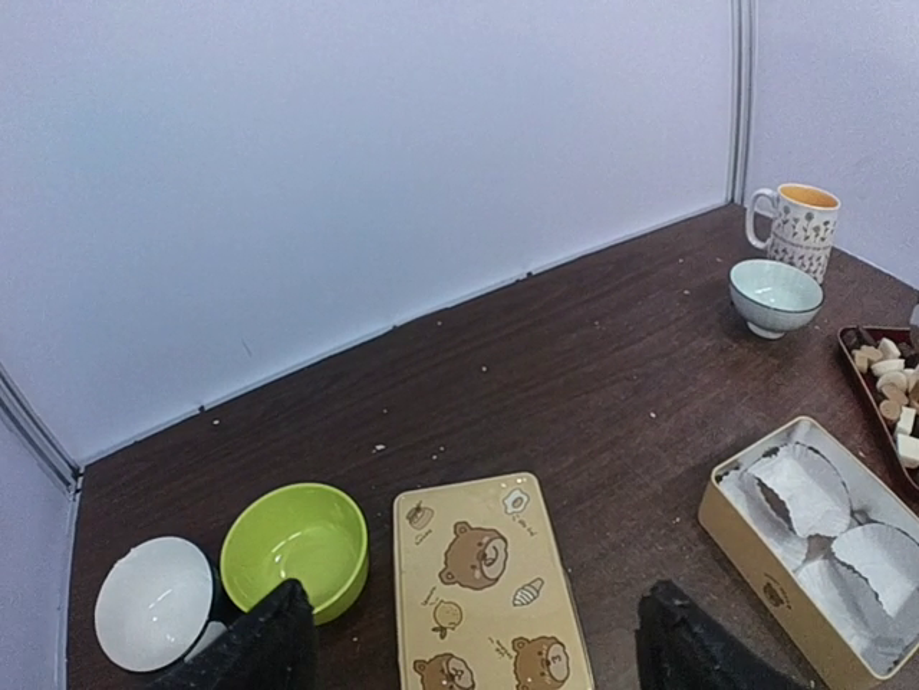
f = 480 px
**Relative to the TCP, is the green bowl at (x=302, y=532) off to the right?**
no

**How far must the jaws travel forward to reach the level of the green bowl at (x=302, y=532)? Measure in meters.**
0.199 meters

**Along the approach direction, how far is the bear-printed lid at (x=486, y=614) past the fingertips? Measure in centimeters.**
13.1 centimeters

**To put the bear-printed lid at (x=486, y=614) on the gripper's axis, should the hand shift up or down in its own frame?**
down

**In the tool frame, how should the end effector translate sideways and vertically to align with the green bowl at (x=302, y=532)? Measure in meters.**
left: 0.138 meters, then down: 0.181 meters

